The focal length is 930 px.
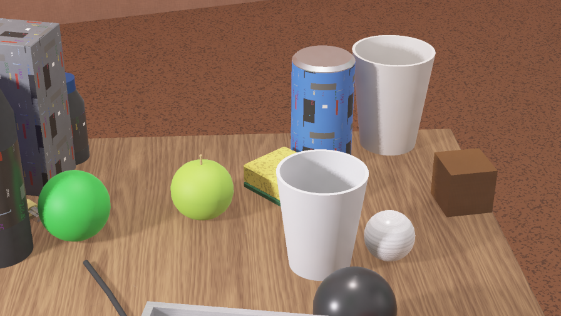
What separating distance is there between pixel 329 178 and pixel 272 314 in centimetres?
18.2

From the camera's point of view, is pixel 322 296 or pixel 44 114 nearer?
pixel 322 296

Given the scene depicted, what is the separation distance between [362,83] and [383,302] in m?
0.342

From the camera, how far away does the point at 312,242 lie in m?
0.798

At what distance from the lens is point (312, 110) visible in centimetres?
95.6

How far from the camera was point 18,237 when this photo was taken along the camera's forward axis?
32.85 inches

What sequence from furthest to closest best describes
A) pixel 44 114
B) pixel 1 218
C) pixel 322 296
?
pixel 44 114 → pixel 1 218 → pixel 322 296

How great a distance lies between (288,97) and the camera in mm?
2832

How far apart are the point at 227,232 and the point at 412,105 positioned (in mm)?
254

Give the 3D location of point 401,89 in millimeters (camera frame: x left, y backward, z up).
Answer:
(-128, -978, 72)

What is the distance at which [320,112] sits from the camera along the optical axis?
0.955 metres

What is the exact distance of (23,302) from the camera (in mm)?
793

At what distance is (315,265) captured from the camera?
2.665 feet

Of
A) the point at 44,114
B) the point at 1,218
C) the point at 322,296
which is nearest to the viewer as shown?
the point at 322,296

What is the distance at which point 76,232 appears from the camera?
84.5 centimetres

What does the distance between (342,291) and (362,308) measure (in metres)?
0.020

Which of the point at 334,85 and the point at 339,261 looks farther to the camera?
the point at 334,85

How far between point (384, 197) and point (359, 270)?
234 millimetres

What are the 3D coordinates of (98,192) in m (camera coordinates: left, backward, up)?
(0.167, -0.851, -0.032)

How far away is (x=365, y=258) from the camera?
85.4 centimetres

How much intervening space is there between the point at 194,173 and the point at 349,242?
16.9 centimetres

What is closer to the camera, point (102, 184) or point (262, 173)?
point (102, 184)

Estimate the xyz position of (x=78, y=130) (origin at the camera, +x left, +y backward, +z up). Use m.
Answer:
(0.215, -0.989, 0.030)
